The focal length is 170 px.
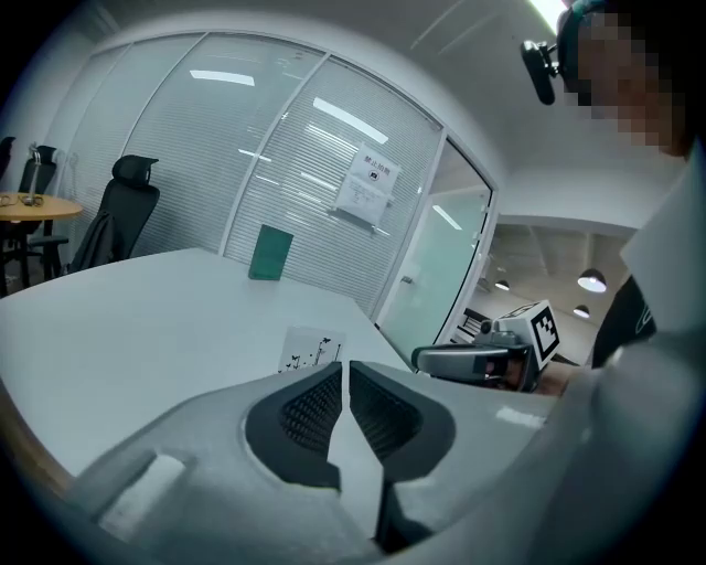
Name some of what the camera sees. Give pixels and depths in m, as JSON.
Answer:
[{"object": "stand", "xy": [311, 352], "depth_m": 0.233}]

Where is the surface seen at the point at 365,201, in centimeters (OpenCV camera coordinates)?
(9.7, -51.9, 102.7)

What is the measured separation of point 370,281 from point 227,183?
111.6 centimetres

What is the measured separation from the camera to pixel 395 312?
2.350 m

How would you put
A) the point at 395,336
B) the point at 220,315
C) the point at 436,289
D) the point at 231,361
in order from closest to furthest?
the point at 231,361 < the point at 220,315 < the point at 436,289 < the point at 395,336

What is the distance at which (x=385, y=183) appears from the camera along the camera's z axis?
1037 mm

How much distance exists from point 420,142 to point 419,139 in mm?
30

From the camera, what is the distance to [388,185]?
3.439 feet

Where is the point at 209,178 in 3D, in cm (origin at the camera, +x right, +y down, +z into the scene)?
(-84.0, -60.7, 71.5)

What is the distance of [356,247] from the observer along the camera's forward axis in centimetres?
109.6

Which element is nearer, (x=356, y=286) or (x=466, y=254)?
(x=356, y=286)

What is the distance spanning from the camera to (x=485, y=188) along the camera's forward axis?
152.5 centimetres

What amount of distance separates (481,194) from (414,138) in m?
1.245

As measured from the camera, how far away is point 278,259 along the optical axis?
79.2cm

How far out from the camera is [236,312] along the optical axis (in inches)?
16.41

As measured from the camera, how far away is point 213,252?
32.35 inches

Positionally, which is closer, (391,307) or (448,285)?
(448,285)

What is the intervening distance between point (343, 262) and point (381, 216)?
0.404 metres
